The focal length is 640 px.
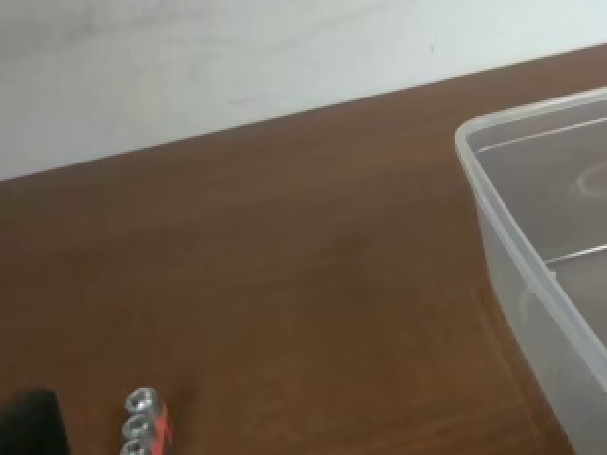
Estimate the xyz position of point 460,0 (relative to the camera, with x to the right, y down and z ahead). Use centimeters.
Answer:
(14.7, -21.3, 58.0)

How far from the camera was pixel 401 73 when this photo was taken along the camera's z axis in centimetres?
61.2

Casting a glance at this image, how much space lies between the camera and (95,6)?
0.56 meters

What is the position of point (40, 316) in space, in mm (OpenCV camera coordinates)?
(-171, 57, 443)

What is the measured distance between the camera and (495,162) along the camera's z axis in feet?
1.05

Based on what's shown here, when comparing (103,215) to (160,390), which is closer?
(160,390)

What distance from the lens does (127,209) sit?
0.54m

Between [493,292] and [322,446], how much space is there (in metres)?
0.13

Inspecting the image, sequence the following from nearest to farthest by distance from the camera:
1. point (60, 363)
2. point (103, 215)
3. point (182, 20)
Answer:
point (60, 363) → point (103, 215) → point (182, 20)

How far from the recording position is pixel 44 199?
0.59 metres

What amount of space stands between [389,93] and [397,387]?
370mm

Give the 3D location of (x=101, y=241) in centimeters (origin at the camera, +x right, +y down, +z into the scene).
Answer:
(-15.2, 1.0, 50.6)

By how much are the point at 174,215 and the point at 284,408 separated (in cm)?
22.9

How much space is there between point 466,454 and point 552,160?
153mm

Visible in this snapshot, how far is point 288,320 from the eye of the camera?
381 mm

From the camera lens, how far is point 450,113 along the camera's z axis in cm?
55.5

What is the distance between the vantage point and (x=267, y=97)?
24.25 inches

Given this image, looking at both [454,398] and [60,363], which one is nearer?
[454,398]

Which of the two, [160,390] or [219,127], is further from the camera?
[219,127]

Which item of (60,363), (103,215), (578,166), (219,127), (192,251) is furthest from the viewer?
(219,127)

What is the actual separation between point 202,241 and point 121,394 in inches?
5.43

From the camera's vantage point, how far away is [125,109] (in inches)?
24.13

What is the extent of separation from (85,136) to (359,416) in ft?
1.40
